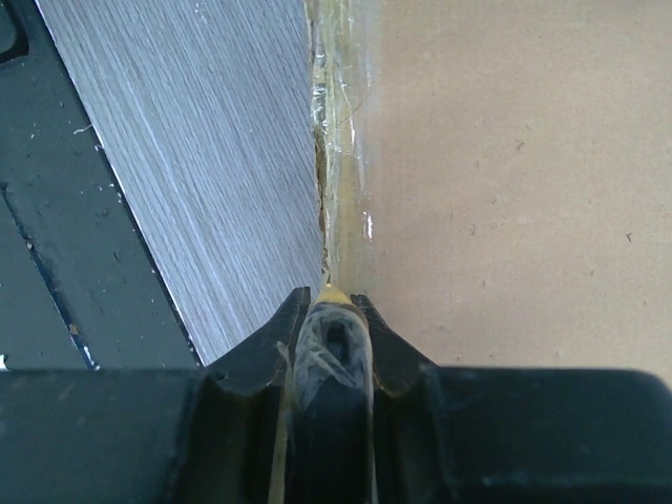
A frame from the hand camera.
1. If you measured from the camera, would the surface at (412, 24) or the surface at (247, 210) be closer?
The surface at (412, 24)
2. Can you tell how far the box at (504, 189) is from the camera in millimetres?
198 millimetres
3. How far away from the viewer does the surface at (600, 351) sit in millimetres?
203 millimetres
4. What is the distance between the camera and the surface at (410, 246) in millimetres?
216 millimetres
